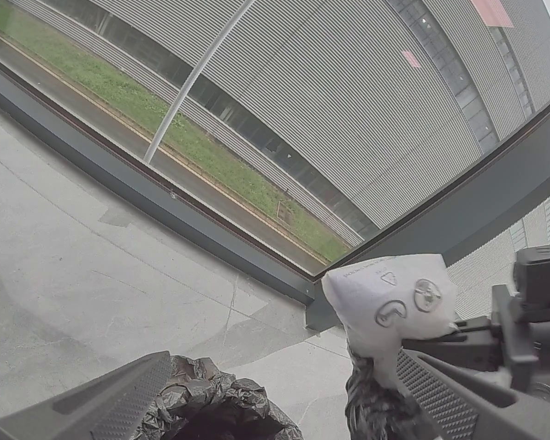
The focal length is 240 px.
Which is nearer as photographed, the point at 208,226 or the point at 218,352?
the point at 218,352

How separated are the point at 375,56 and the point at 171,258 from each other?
610 mm

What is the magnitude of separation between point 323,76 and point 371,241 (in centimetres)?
45.5

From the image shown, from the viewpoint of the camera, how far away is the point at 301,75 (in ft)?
1.445

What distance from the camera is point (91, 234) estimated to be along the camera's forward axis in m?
0.420

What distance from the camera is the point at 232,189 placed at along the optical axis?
61.4 centimetres

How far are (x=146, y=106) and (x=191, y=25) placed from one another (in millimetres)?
207

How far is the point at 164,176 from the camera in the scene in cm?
57.8

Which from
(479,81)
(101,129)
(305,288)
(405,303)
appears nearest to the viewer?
(405,303)

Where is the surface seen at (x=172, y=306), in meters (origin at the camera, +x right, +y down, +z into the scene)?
(-0.213, 0.176, 0.456)

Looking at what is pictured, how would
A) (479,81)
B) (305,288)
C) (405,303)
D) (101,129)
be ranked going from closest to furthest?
(405,303), (479,81), (101,129), (305,288)

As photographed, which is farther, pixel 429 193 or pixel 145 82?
pixel 429 193

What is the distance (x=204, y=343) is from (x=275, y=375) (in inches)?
7.85

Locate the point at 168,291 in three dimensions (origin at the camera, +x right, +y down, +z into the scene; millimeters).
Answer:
(-226, 148, 471)

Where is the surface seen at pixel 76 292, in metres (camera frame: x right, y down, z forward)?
(-0.352, 0.121, 0.340)

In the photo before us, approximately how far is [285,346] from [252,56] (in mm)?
680

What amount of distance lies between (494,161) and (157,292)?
2.773 ft

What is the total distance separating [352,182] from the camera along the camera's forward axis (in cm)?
57.6

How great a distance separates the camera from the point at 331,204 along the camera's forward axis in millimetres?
619

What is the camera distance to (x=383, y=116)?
0.474 meters

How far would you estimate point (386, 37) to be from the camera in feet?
1.240

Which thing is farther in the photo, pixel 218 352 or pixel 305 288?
pixel 305 288

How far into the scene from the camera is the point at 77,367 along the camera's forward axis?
10.68 inches
